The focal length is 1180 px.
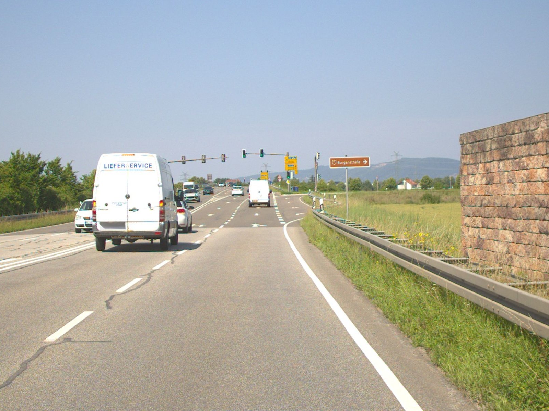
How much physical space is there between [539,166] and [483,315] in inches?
135

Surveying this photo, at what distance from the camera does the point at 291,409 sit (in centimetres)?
837

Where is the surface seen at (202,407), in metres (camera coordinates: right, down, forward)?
(-0.51, 1.43, 8.38)

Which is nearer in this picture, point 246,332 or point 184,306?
point 246,332

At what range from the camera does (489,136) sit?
1680 centimetres

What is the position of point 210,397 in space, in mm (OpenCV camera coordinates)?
(-481, 1425, 8761)

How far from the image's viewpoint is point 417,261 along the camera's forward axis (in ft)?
54.2

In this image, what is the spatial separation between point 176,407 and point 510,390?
2376mm

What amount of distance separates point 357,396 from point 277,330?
4.38 m

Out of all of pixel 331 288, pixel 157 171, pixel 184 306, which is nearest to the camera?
pixel 184 306

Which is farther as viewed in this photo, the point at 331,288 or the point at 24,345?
the point at 331,288

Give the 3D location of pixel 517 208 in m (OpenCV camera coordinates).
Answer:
(3.16, 0.04, 15.35)

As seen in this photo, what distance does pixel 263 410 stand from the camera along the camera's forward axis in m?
8.35

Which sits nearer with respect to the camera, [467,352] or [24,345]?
[467,352]

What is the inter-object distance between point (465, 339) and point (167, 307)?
18.7ft

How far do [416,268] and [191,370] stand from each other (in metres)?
6.43

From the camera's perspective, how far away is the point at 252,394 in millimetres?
8969

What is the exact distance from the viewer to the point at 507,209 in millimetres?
15752

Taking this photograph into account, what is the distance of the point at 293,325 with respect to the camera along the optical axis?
1365 cm

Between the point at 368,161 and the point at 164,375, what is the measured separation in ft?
112

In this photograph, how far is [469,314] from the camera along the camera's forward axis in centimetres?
1219

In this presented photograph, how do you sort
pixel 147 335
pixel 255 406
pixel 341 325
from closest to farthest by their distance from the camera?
1. pixel 255 406
2. pixel 147 335
3. pixel 341 325

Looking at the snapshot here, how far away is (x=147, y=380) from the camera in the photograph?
9.70 meters
